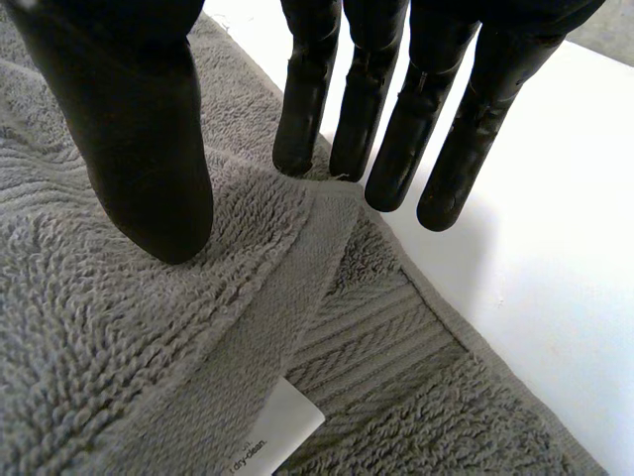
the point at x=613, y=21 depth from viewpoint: 43cm
